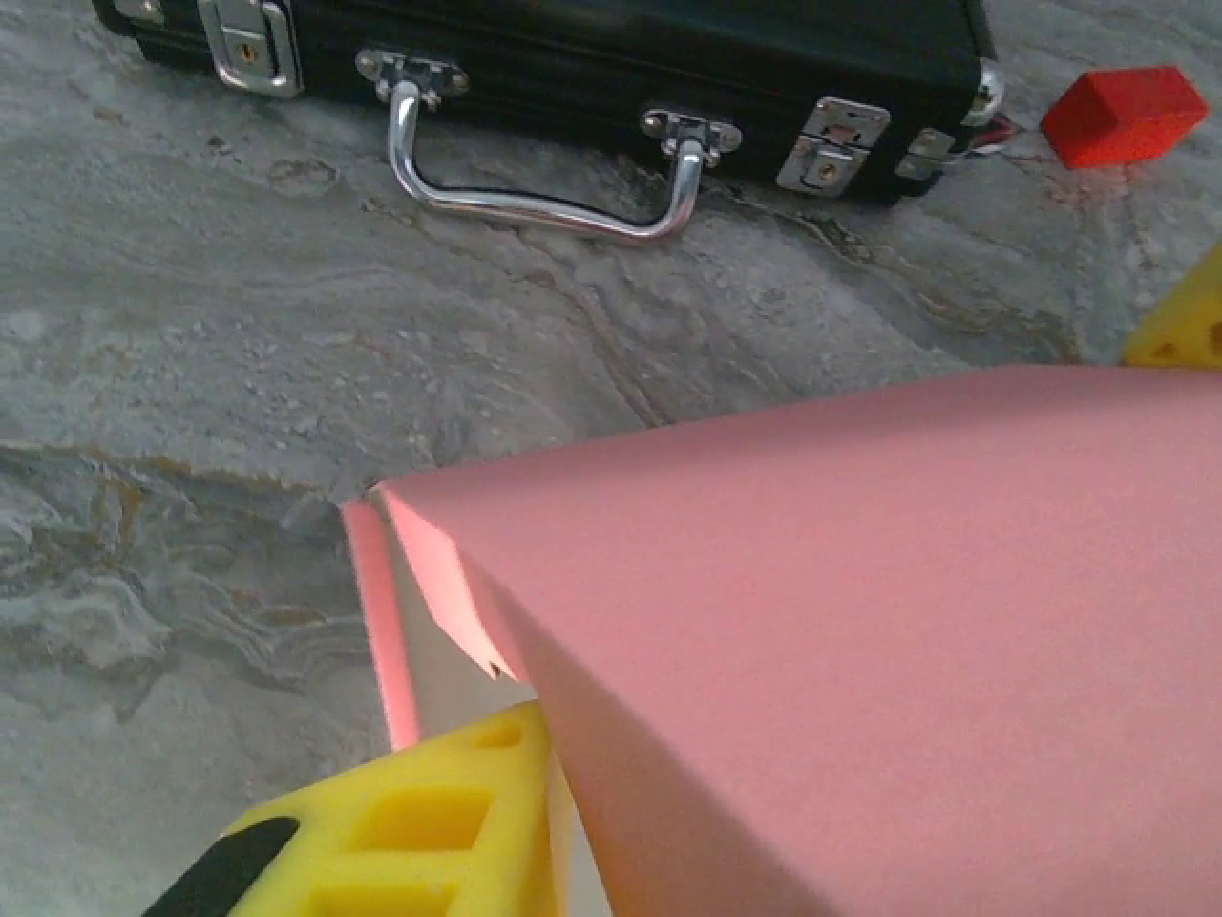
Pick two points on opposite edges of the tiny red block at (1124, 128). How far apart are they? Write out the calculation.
True span ≈ 4.3 cm
Edge pixels: (1120, 70), (1128, 165)
Span in the image = √((1128 - 1120)² + (165 - 70)²) = 95 px
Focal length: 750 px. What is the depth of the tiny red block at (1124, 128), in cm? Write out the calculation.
Distance from the camera = focal length × true span / span in the image = 750 × 4.3 / 95 = 33.9 cm
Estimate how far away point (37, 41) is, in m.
0.25
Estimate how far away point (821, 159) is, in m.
0.26
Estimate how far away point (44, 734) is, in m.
0.17
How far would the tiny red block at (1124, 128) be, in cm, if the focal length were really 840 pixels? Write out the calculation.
Distance from the camera = focal length × true span / span in the image = 840 × 4.3 / 95 = 38.0 cm
